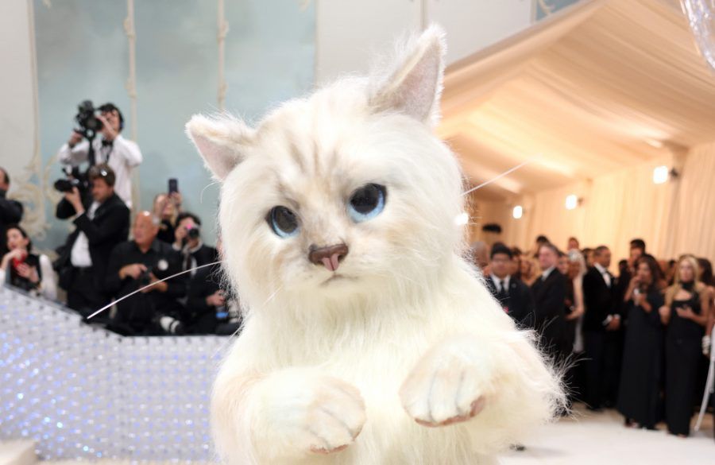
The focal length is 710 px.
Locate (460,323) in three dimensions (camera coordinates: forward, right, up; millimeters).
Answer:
(1218, 176, -156)

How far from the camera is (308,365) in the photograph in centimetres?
124

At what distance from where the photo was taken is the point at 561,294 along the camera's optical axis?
5.55 meters

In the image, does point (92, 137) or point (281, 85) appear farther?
point (281, 85)

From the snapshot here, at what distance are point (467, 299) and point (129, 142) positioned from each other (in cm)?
419

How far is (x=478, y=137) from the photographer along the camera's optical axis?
663cm

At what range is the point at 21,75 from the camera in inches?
245

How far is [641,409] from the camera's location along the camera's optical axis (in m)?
5.86

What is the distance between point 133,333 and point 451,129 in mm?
4657

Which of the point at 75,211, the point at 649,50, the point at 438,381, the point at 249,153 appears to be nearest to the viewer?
the point at 438,381

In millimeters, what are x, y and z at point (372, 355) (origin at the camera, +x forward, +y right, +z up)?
(1210, 25, -209)

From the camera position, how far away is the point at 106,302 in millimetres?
4109

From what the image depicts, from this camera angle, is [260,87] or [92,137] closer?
[92,137]

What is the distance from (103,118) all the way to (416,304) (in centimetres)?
408

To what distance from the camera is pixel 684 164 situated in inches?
332

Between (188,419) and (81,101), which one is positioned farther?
(81,101)

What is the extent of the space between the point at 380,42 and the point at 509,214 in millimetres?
8579

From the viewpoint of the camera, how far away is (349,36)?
621 cm

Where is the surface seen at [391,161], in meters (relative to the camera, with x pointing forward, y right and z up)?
(1.17, 0.06, 0.12)

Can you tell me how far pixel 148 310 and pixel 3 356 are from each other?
75 centimetres

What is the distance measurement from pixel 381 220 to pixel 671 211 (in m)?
8.37

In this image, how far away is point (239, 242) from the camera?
1229 millimetres

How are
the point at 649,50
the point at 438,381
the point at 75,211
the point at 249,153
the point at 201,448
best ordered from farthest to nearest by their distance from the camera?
the point at 649,50, the point at 75,211, the point at 201,448, the point at 249,153, the point at 438,381
